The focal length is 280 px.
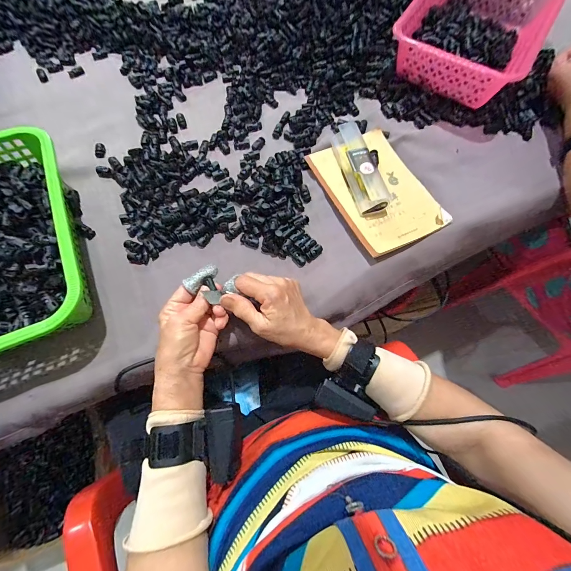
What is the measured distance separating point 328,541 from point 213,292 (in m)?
0.248

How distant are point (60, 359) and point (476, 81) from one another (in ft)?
2.357

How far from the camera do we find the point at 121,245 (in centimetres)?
40.1

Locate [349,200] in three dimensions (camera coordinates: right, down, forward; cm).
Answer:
(10.0, -13.2, 43.7)

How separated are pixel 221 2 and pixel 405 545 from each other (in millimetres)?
906

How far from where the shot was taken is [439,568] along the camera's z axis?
0.563 ft

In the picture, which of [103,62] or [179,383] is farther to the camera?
[103,62]

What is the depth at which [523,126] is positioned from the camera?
49.4 centimetres

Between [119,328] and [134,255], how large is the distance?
10.3 cm

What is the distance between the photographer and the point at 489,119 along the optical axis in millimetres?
490

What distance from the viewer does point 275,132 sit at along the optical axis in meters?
0.492

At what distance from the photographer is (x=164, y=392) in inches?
11.47

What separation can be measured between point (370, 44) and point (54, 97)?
0.587 meters

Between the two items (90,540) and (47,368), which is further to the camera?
(47,368)

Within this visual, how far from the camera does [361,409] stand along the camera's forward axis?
0.331 m

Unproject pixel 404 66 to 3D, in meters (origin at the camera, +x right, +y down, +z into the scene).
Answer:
(0.208, -0.382, 0.491)

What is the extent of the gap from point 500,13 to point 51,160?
0.828 meters

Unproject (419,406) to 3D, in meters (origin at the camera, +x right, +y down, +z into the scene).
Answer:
(0.145, 0.131, 0.303)

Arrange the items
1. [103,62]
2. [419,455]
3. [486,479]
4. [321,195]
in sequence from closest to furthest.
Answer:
[486,479], [419,455], [321,195], [103,62]

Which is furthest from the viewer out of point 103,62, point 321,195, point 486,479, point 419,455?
point 103,62

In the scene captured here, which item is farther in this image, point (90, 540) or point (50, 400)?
point (50, 400)

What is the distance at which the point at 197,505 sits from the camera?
0.274 meters

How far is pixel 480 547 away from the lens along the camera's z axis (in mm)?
171
